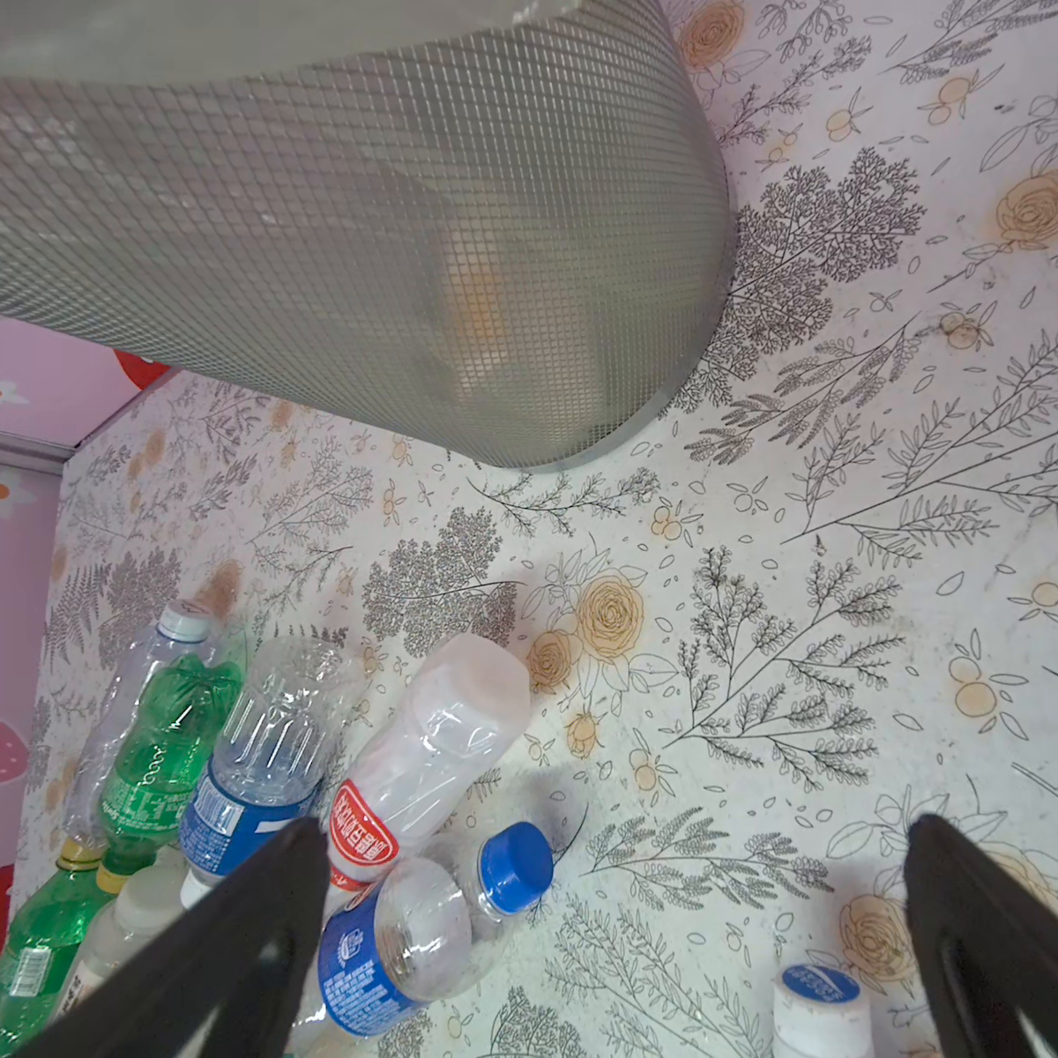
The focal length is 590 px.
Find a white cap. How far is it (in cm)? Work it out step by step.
Pixel: (823, 1023)
Opposite edges: (774, 1011), (868, 1011)
Size in the image = 868 - 774 = 94 px
Real size: about 2.9 cm
Distance = focal length * real size / size in the image = 590 * 2.9 / 94 = 18.2 cm
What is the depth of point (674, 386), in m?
0.295
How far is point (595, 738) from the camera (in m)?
0.290
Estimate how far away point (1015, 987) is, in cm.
6.9
